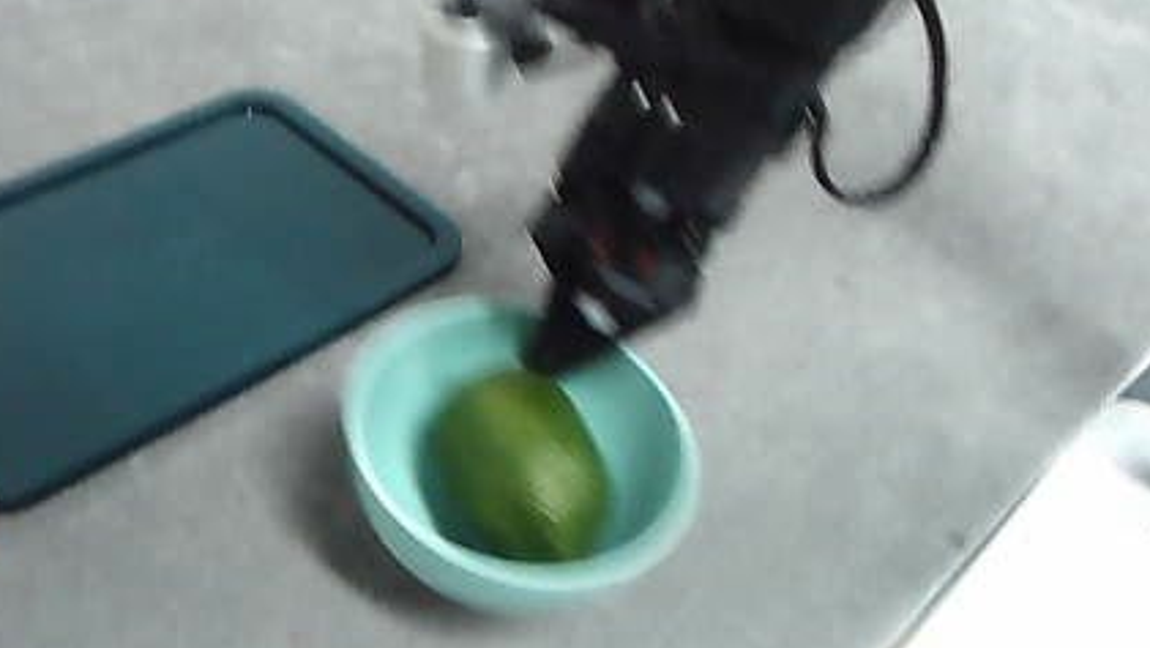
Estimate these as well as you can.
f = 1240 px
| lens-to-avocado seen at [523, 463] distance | 45 cm |
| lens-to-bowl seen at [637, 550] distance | 43 cm |
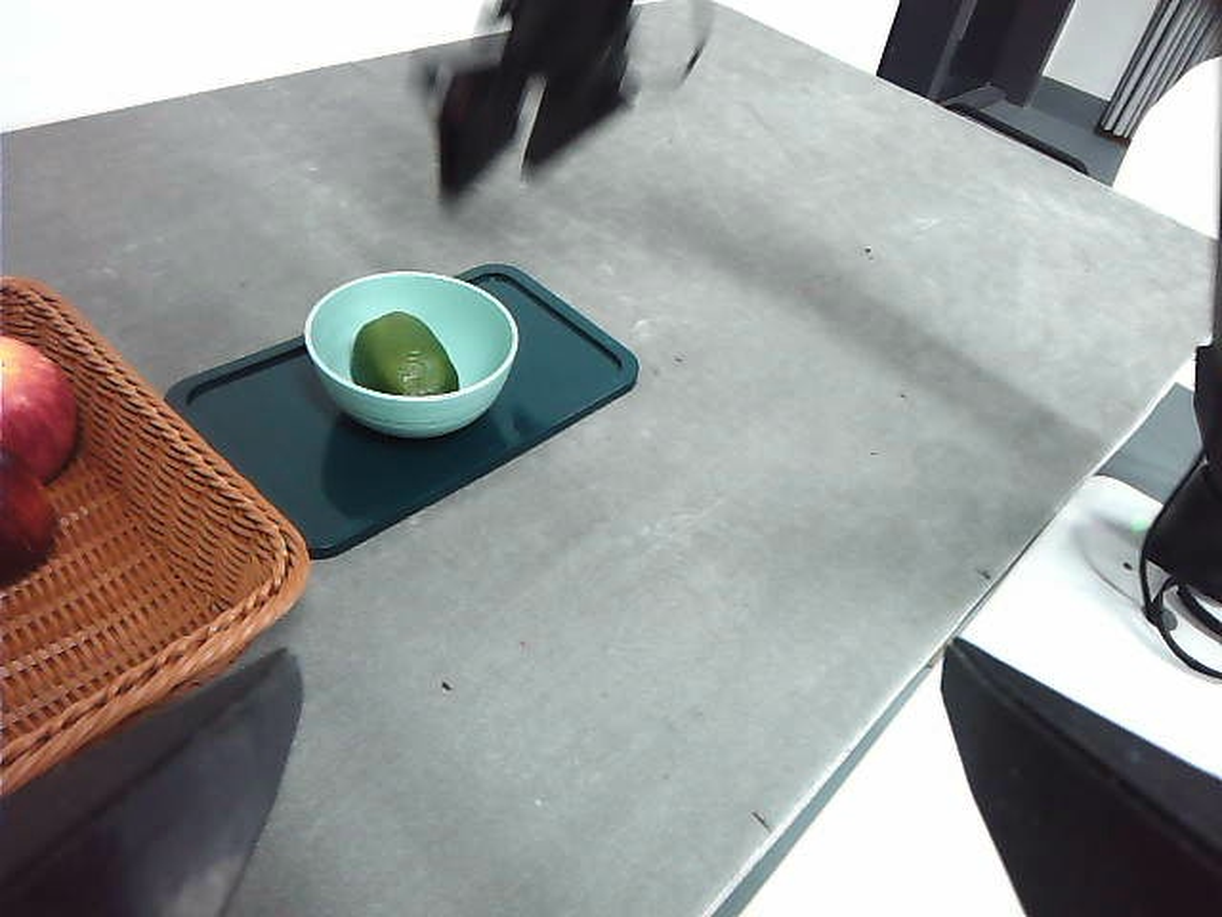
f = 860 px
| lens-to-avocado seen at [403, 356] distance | 51 cm |
